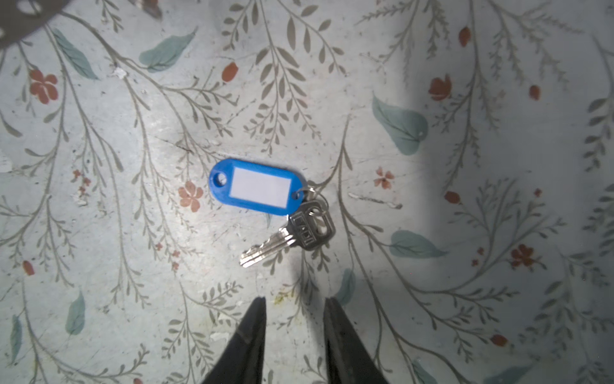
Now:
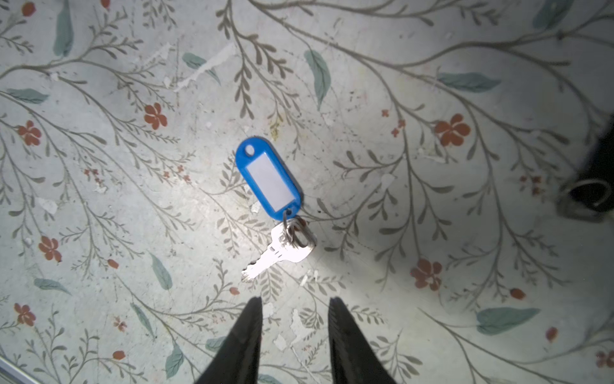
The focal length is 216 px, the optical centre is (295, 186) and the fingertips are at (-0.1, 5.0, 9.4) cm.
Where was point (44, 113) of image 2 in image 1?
[78, 87]
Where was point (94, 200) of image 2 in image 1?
[61, 201]
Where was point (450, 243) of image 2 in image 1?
out of view
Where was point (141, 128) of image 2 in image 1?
[169, 193]
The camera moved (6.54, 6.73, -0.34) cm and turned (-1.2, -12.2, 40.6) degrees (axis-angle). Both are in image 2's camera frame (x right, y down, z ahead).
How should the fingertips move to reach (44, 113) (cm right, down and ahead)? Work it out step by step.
In image 1: (78, 87)
Lens distortion: small
Corrected for the turn = (78, 87) rotated by (1.2, 12.2, -40.6) degrees = (142, 223)
Shift in y = 223 - 113 = 110 px
Pixels from centre = 223 - 186 = 37 px
Depth = (focal length · move down - pixels from centre · move ahead) / shift = (216 · 6.73 - 37 · (-0.34)) / 110 = (1453.68 - (-12.58)) / 110 = 1466.26 / 110 = 13.3 cm
Right of the camera ≈ -15.6 cm
Down from the camera ≈ -4.3 cm
Offset = (right, down, depth) - fingertips = (-15.6, -4.3, 13.3) - (-0.1, 5.0, 9.4) = (-15.5, -9.3, 3.9) cm
Between the fingers? no
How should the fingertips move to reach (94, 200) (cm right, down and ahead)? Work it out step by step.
In image 1: (61, 201)
Lens distortion: small
Corrected for the turn = (61, 201) rotated by (1.2, 12.2, -40.6) degrees = (192, 305)
Shift in y = 305 - 200 = 105 px
Pixels from centre = 305 - 186 = 119 px
Depth = (focal length · move down - pixels from centre · move ahead) / shift = (216 · 6.73 - 119 · (-0.34)) / 105 = (1453.68 - (-40.46)) / 105 = 1494.14 / 105 = 14.2 cm
Right of the camera = (x - centre x) · depth / focal length = (94 - 295) · 14.2 / 216 = -13.2 cm
Down from the camera = (y - centre y) · depth / focal length = (200 - 186) · 14.2 / 216 = 0.9 cm
Offset = (right, down, depth) - fingertips = (-13.2, 0.9, 14.2) - (-0.1, 5.0, 9.4) = (-13.1, -4.1, 4.8) cm
Between the fingers? no
